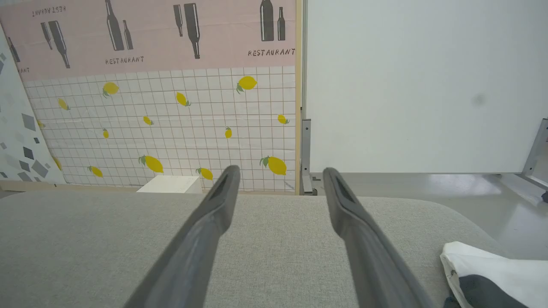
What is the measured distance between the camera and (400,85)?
0.922 m

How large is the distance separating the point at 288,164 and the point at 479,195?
3.321 ft

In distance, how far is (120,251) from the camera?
299 mm

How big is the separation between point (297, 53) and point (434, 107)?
68.0cm

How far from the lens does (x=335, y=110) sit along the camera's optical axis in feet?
3.257

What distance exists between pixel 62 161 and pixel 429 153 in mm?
1868

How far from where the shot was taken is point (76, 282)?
252mm

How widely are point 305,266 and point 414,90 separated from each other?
0.970m

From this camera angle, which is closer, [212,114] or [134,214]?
[134,214]

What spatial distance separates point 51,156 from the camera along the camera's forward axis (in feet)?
3.473

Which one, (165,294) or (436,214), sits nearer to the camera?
(165,294)

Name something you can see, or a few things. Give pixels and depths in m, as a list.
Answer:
- garment [492, 265]: 0.256 m

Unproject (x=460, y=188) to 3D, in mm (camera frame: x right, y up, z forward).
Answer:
(996, -191, 1103)

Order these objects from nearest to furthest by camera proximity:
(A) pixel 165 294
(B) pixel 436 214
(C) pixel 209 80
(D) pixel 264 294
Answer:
1. (A) pixel 165 294
2. (D) pixel 264 294
3. (B) pixel 436 214
4. (C) pixel 209 80

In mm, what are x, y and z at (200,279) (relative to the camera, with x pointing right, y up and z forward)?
(-23, -40, 66)

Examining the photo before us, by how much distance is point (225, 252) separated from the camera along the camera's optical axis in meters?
0.296

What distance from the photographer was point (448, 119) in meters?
0.955

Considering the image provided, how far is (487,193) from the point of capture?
3.474ft
